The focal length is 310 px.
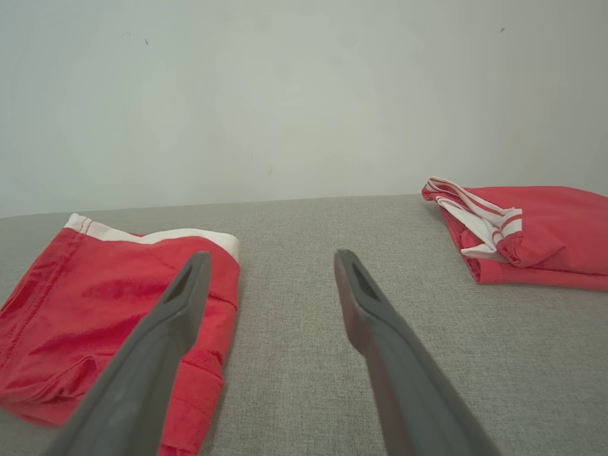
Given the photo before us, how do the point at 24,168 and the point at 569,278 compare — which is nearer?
the point at 569,278

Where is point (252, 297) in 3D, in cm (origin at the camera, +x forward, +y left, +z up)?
(26.2, 4.4, -5.9)

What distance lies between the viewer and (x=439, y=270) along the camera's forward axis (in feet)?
0.924

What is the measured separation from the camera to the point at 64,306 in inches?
7.98

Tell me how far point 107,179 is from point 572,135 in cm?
88.7

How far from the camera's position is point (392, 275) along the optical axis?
0.916 feet

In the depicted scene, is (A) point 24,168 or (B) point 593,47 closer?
(B) point 593,47

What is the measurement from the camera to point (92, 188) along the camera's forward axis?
2.142 feet

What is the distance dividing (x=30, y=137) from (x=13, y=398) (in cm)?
67.4

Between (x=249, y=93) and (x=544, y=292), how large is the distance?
516 millimetres

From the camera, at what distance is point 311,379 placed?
0.195 m

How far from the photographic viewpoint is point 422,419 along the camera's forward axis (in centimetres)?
5.8

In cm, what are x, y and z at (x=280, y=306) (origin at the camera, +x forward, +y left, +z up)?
(25.1, 1.9, -6.4)

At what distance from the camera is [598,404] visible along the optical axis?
0.571 ft

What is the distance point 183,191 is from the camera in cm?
64.7

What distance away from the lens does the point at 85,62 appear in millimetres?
553

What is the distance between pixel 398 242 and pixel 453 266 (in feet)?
0.193

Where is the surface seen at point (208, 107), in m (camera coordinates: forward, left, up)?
(0.579, 0.175, 0.222)

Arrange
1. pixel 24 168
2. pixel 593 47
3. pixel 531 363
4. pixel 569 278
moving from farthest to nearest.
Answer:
pixel 24 168, pixel 593 47, pixel 569 278, pixel 531 363

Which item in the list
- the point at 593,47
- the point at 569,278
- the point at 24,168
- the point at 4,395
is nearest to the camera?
the point at 4,395

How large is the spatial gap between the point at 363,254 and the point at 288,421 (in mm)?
175

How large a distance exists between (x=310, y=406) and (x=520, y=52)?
24.23 inches
